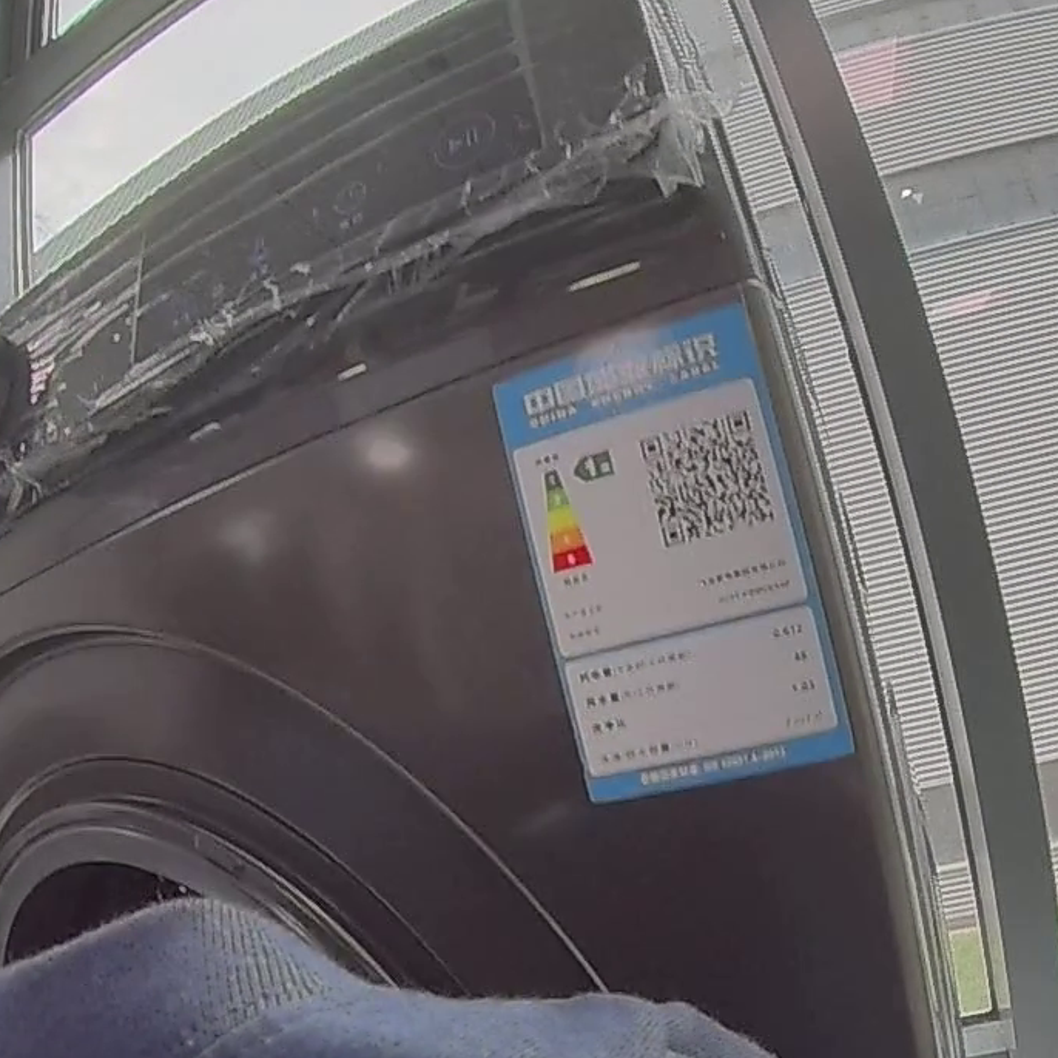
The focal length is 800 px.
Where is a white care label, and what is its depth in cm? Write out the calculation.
Pixel: (668, 554)
Edge pixels: (615, 333), (724, 780)
Size in pixels = √((724 - 615)² + (780 - 333)²) = 460 px
True size ≈ 11.3 cm
Distance = focal length · true size / size in pixels = 800 · 11.3 / 460 = 19.7 cm
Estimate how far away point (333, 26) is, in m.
1.07
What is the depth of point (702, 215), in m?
0.18
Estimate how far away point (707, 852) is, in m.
0.20
